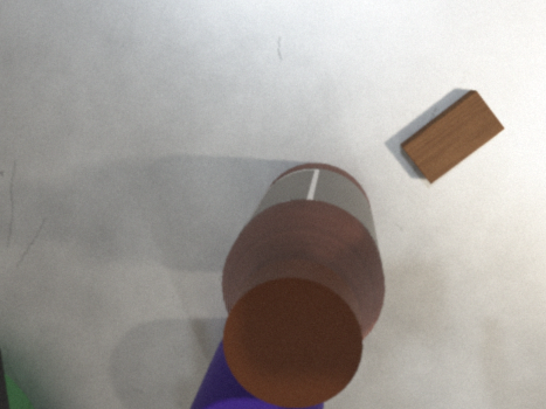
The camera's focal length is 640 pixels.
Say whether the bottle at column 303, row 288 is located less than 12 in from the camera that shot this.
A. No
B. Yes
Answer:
B.
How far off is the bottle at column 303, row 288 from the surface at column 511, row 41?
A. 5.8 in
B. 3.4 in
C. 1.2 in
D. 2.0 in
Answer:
A.
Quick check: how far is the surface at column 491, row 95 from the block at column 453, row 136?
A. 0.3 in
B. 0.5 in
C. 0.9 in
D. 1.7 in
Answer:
C.
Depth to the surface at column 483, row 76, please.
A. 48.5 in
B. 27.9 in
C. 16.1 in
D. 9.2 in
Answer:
D.
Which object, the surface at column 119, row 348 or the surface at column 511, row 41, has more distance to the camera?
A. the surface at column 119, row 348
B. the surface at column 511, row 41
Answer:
A.
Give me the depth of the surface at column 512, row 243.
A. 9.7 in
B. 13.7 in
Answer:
A.
